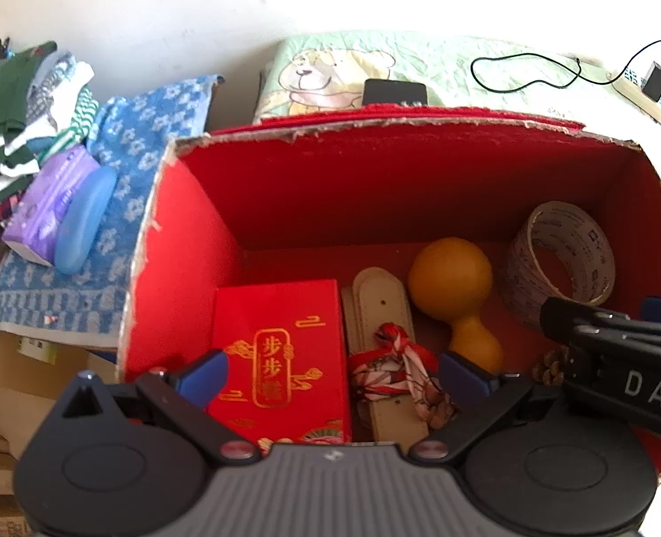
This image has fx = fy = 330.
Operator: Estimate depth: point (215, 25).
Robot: roughly 0.406 m
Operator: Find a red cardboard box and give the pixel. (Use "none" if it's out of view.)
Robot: (184, 244)
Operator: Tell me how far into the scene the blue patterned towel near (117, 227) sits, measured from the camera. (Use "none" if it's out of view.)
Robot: roughly 0.317 m
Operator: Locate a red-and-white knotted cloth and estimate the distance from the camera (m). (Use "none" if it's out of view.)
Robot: (397, 368), 0.185 m
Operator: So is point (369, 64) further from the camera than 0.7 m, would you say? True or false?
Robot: false
